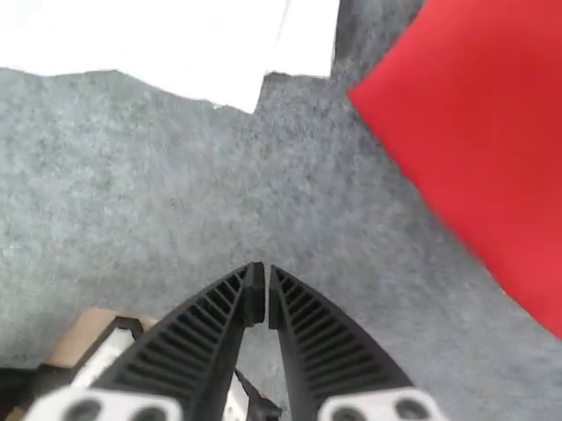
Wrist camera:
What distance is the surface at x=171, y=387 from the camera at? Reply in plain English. Looks like 3.2 in.
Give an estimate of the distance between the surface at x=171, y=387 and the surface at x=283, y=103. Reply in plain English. approx 5.4 in
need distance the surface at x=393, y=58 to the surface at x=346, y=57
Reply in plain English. It comes to 1.4 in.
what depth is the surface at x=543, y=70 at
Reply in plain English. Roughly 5.0 in.
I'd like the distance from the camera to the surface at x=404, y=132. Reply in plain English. About 6.1 in.
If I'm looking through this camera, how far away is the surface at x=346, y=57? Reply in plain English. 6.9 in or so.
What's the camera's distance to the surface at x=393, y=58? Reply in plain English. About 5.7 in.
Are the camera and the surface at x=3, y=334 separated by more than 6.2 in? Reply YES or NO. YES
